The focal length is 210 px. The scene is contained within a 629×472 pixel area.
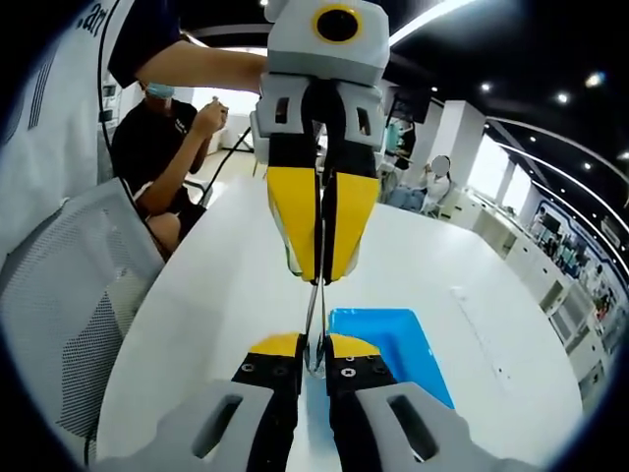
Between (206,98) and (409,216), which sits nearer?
(409,216)

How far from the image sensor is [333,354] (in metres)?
0.087

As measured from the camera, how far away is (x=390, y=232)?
1.875ft

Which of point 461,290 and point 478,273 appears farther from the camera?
point 478,273

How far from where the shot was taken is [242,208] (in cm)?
48.3

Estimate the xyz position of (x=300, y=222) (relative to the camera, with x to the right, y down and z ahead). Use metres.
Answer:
(-0.006, -0.007, 0.081)

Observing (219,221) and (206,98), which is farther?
(206,98)

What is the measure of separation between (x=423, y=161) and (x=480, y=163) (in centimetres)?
150.4

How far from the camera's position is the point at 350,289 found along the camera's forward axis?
0.340m

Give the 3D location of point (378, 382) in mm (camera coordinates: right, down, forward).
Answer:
(23, 52, 62)

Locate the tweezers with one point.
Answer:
(310, 309)

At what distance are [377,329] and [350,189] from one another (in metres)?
0.236

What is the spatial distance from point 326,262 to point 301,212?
0.074 ft

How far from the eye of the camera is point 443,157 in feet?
6.417

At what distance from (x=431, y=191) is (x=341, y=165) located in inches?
96.08

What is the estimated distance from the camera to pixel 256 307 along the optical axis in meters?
0.264

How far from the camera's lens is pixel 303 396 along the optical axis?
0.579 feet

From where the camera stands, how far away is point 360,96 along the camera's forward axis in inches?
4.33
